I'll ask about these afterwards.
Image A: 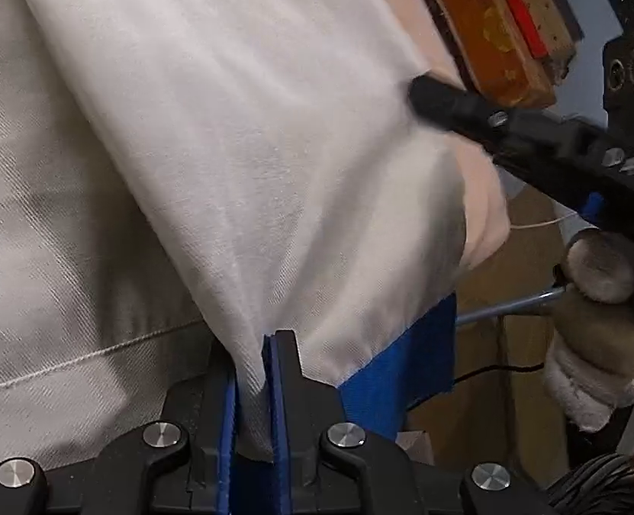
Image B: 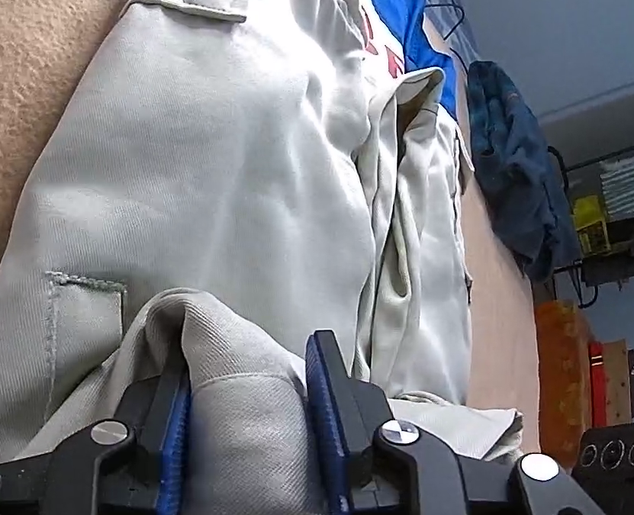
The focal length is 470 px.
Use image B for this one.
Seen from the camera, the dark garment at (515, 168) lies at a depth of 510 millimetres.
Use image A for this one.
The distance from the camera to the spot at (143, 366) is 113 millimetres.
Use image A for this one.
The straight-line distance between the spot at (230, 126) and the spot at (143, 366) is 74 millimetres.
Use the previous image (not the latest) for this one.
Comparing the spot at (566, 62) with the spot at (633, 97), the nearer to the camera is the spot at (633, 97).
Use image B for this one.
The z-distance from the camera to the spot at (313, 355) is 109 millimetres.
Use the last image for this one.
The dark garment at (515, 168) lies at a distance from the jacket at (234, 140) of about 458 millimetres.
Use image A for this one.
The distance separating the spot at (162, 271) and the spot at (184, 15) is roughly 82 millimetres.
